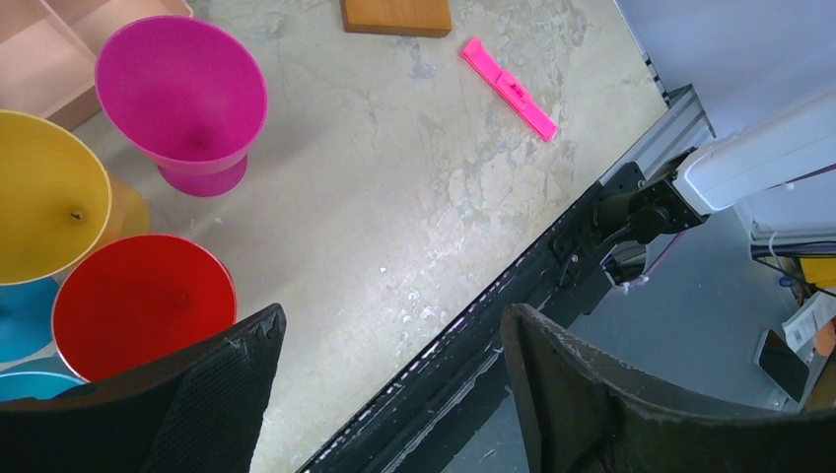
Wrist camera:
> Direction to move the yellow cup located at (71, 209) so it's aligned with the gripper (right/left, image frame)?
[A] right
[B] left
A
> How do I get the magenta cup located at (181, 88) to the location of the yellow cup located at (71, 209)? Answer in camera directions: left/right, up/down, forward/back.
[A] right by 8.6cm, up by 8.1cm, forward by 1.3cm
[B] right by 8.6cm, down by 8.1cm, forward by 1.3cm
[C] left by 8.6cm, up by 8.1cm, forward by 1.3cm
[D] left by 8.6cm, down by 8.1cm, forward by 1.3cm
D
